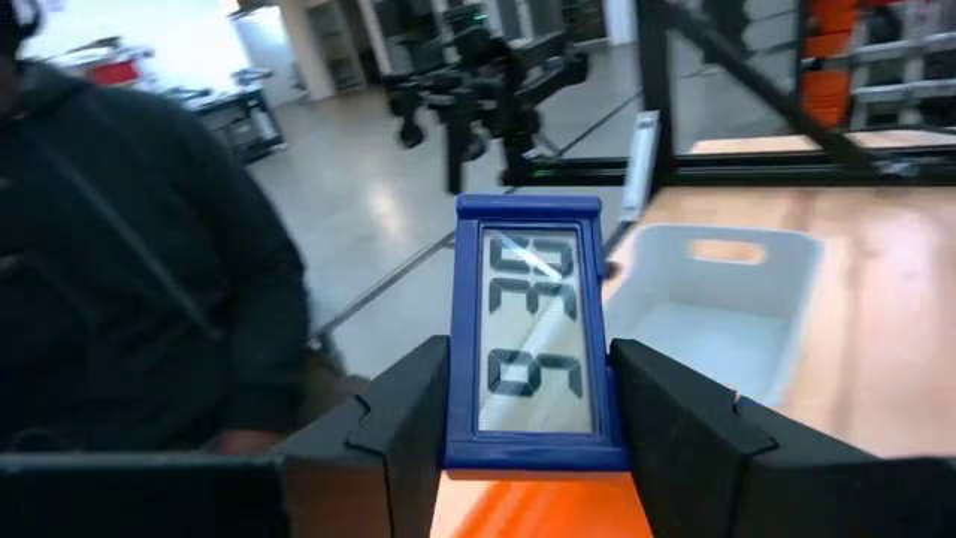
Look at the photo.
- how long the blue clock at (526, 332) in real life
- 60 millimetres
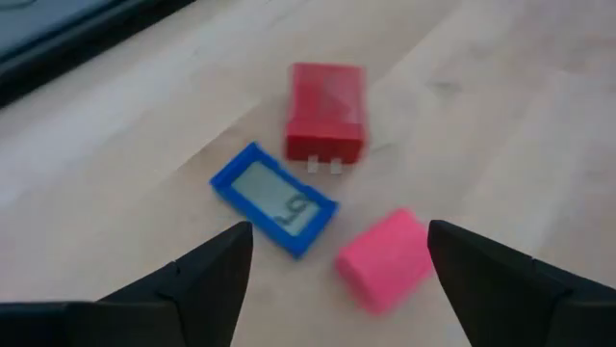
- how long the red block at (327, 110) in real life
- 61 millimetres
